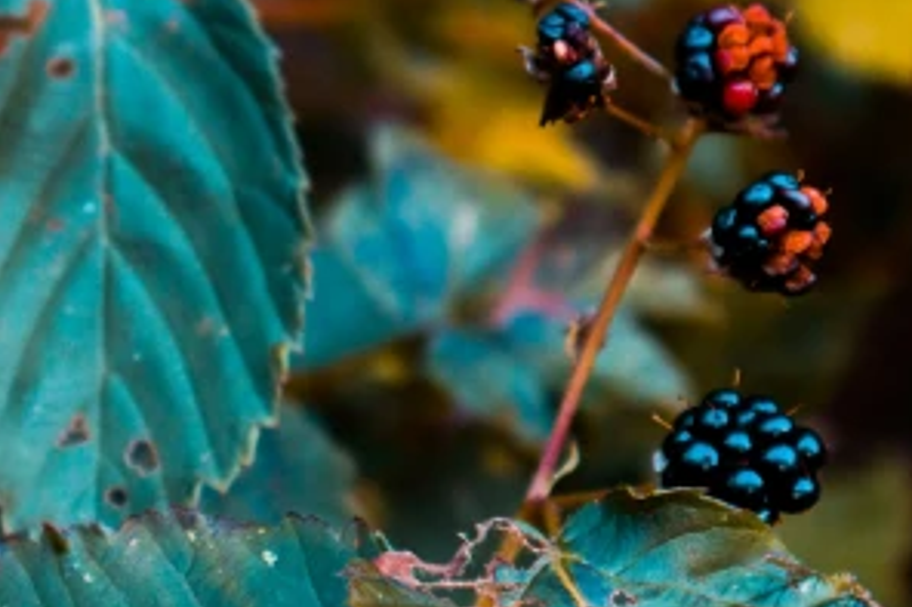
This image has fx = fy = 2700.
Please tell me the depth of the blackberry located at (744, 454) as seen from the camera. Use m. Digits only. 0.276
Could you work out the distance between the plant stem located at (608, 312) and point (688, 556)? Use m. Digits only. 0.028
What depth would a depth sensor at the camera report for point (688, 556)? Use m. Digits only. 0.270
